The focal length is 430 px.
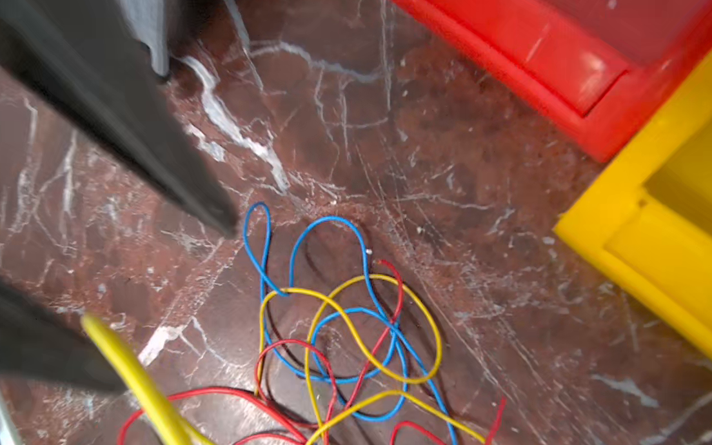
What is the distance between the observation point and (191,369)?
0.23 meters

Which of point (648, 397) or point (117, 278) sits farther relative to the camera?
point (117, 278)

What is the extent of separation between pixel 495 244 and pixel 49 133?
30.1 centimetres

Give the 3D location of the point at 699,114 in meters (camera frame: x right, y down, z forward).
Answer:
(0.090, -0.026, 0.133)

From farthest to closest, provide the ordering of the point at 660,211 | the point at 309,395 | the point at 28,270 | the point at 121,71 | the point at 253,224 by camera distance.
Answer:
the point at 28,270 → the point at 253,224 → the point at 309,395 → the point at 660,211 → the point at 121,71

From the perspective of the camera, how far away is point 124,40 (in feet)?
0.24

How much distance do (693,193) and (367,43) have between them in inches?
6.14

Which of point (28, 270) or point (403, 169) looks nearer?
point (403, 169)

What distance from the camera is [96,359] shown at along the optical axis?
8.2 cm

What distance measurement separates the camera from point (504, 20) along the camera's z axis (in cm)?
18.5

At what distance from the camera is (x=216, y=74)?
0.26m

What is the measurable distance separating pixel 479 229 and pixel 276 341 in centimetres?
11.0

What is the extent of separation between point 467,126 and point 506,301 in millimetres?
79

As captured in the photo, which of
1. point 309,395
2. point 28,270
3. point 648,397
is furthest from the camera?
point 28,270

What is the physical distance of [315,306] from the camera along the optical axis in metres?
0.22

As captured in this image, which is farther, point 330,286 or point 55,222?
point 55,222

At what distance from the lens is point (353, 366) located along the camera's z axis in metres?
0.21

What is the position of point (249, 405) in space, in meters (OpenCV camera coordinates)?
(-0.055, 0.089, 0.213)

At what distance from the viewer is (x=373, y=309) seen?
0.692 feet

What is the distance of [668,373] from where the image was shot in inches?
7.08

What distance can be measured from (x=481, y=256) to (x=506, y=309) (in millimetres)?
24

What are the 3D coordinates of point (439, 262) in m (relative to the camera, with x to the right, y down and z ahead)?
(0.037, 0.018, 0.209)

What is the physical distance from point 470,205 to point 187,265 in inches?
6.11
